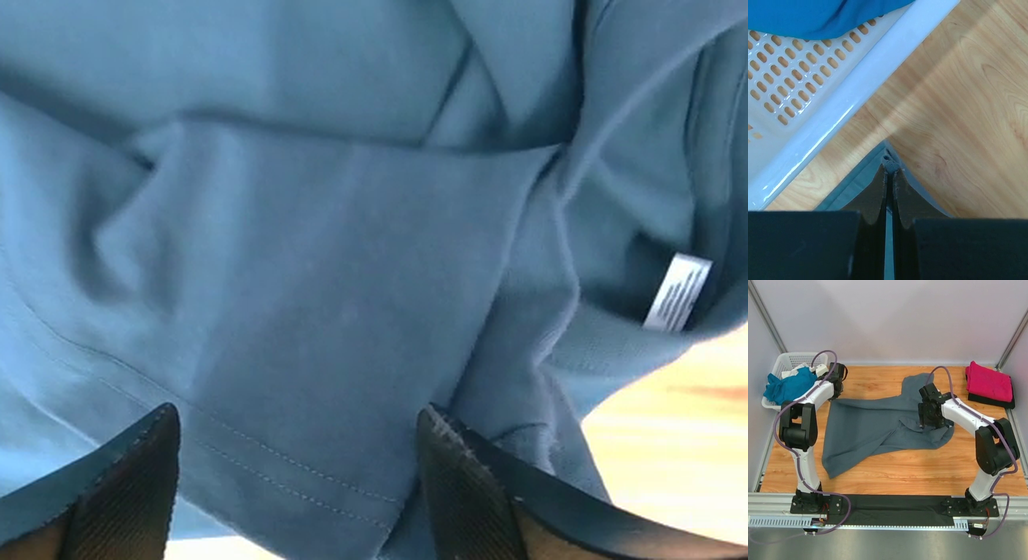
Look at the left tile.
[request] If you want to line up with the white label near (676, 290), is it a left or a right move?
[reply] right
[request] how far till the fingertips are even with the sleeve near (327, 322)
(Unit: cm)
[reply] 2.8 centimetres
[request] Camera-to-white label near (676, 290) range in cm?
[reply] 16.9 centimetres
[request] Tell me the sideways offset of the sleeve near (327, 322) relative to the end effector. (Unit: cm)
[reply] right 0.7 centimetres
